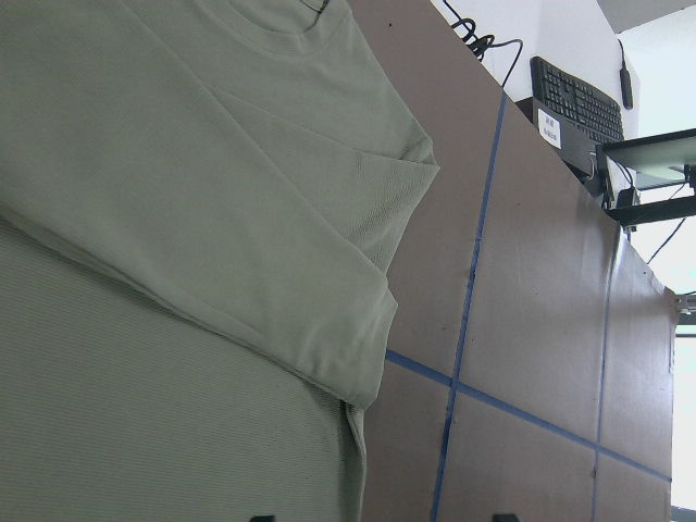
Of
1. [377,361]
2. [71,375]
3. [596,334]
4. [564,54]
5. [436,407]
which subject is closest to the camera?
[71,375]

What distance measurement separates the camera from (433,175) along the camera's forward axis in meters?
0.526

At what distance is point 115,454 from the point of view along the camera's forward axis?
30.4 centimetres

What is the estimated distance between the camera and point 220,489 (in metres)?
0.348

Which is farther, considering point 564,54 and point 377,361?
point 564,54

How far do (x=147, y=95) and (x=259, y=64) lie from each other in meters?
0.103

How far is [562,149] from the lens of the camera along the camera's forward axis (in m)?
0.890

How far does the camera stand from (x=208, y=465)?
0.344 m

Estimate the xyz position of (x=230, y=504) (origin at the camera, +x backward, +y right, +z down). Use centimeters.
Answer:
(-35.2, -8.3, 16.7)

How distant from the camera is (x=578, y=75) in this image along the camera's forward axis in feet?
3.722

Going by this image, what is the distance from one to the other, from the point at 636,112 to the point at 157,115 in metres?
1.468

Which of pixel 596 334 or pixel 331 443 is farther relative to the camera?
pixel 596 334

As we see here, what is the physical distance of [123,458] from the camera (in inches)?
12.07

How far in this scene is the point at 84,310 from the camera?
29.9cm

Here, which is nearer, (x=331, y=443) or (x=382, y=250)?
(x=331, y=443)

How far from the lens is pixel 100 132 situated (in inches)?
12.31

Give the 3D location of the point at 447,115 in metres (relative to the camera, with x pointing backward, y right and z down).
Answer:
(-0.585, 0.114, -0.171)

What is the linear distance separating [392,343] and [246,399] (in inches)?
6.52

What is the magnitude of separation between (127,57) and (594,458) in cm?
82.0

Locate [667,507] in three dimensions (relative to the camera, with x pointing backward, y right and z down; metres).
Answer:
(-1.008, 0.640, 0.489)

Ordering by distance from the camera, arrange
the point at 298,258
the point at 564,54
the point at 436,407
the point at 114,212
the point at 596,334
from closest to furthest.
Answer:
the point at 114,212 → the point at 298,258 → the point at 436,407 → the point at 596,334 → the point at 564,54

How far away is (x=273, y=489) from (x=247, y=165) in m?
0.245
